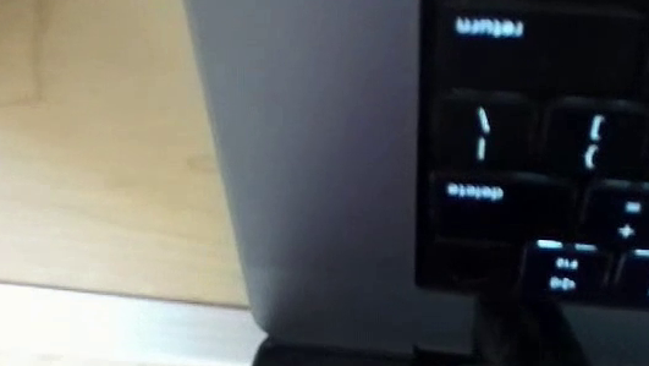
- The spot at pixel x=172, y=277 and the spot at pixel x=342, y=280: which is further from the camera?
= spot at pixel x=172, y=277
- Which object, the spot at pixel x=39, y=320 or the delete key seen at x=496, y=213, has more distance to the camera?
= spot at pixel x=39, y=320
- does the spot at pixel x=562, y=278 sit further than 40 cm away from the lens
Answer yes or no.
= no
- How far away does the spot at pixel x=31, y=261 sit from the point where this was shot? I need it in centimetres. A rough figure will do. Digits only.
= 23
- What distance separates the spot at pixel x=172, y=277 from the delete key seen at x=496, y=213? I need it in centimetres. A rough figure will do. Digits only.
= 9
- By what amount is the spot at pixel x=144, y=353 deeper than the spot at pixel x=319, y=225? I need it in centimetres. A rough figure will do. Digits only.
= 4
